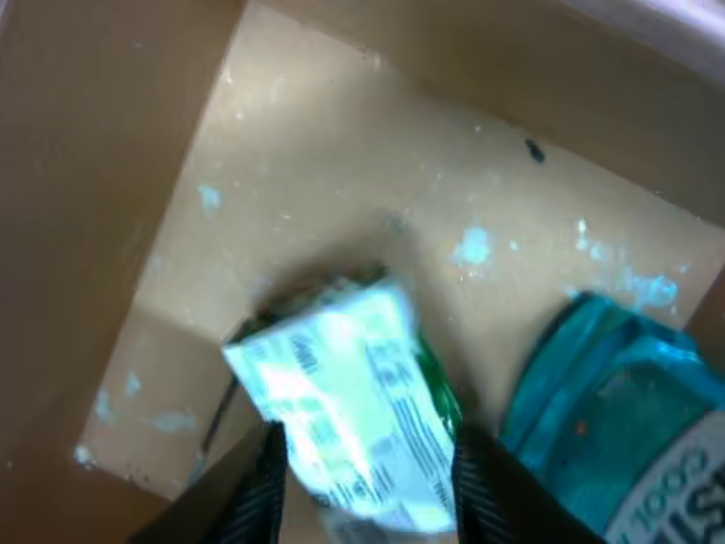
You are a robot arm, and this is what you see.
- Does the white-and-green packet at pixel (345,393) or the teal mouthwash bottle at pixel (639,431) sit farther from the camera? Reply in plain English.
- Between the teal mouthwash bottle at pixel (639,431) and the white-and-green packet at pixel (345,393), the one that lies farther from the camera is the white-and-green packet.
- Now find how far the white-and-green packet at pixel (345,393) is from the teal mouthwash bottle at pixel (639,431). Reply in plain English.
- In the real scene, the teal mouthwash bottle at pixel (639,431) and the white-and-green packet at pixel (345,393) are separated by 7.8 cm, point to point.
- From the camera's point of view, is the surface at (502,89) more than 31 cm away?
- no
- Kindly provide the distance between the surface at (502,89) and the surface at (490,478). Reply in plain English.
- The distance separating the surface at (502,89) and the surface at (490,478) is roughly 9.6 cm.
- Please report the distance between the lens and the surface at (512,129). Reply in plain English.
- The surface at (512,129) sits 15.9 cm from the camera.
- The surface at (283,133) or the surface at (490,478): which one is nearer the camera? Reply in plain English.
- Between the surface at (283,133) and the surface at (490,478), the lens is nearest to the surface at (490,478).
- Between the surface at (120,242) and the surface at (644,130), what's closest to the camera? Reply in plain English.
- Comparing the surface at (120,242) and the surface at (644,130), the smaller distance from the camera belongs to the surface at (644,130).
